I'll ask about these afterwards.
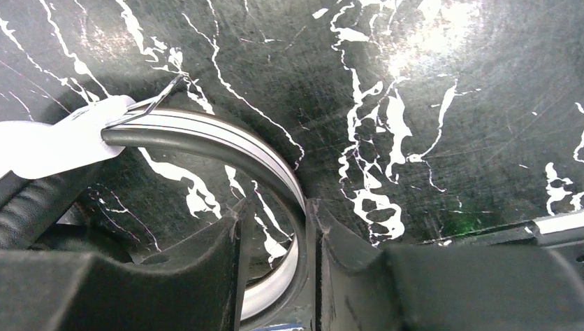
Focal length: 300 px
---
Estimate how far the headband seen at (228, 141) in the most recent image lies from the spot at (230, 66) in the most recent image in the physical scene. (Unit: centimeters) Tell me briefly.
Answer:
About 4.1cm, straight-line.
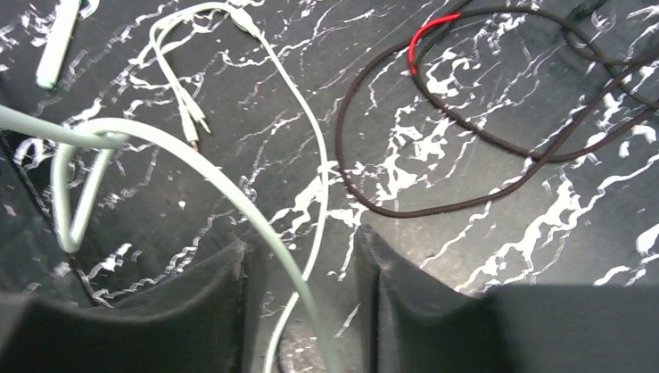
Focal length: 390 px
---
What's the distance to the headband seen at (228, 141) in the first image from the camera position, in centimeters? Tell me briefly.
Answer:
13.1cm, roughly.
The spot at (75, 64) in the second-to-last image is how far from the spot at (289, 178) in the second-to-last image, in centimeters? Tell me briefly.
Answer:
~12.6cm
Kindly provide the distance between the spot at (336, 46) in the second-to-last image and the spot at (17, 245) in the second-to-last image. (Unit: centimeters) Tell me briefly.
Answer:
~18.0cm
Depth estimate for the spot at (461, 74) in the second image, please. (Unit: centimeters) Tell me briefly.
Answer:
31.1cm from the camera.
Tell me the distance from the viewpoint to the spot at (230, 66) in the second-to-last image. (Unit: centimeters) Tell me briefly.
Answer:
About 14.7cm.
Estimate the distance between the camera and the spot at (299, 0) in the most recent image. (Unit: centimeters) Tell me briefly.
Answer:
Estimated at 35.0cm.
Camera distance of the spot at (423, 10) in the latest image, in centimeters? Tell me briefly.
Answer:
About 33.0cm.
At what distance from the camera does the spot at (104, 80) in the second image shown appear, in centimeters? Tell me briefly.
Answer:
Looks like 35.4cm.
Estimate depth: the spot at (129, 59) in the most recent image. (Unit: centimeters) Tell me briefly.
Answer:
It's roughly 35.7cm from the lens.
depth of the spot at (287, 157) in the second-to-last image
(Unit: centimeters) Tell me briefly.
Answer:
It's 17.0cm away.
